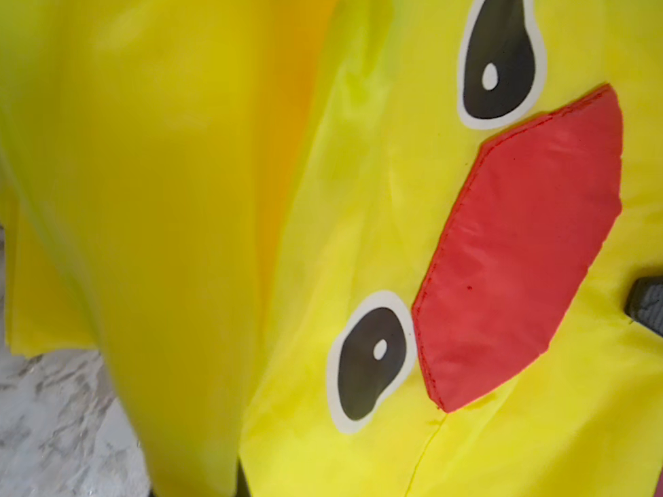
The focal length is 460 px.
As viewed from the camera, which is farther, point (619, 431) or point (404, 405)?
point (619, 431)

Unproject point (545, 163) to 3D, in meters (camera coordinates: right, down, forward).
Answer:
(0.068, -0.028, 0.177)

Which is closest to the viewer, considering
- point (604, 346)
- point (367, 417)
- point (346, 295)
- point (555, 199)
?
point (346, 295)

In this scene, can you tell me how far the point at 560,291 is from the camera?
0.634ft

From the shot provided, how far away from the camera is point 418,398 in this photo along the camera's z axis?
17.3cm

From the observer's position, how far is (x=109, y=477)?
25.6 cm

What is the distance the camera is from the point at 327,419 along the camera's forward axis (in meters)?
0.134

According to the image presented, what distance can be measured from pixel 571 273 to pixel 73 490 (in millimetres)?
263

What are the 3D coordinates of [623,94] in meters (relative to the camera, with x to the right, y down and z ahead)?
(0.096, -0.051, 0.188)

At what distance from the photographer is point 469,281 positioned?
0.566 feet

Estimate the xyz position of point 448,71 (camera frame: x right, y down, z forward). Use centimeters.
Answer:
(2.9, -4.5, 13.3)

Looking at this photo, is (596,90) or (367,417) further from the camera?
(596,90)

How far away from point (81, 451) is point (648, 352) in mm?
271

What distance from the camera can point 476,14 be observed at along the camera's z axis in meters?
0.132

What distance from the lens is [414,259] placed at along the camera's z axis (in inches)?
5.98

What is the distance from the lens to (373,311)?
0.141m

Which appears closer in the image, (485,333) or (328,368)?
(328,368)

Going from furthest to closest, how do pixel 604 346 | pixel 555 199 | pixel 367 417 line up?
pixel 604 346 > pixel 555 199 > pixel 367 417

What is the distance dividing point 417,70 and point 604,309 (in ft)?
0.436

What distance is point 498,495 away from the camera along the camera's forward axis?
0.221 m

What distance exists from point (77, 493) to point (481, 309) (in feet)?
0.764

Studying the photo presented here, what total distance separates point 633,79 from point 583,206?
1.73 inches

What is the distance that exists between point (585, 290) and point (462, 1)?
123mm
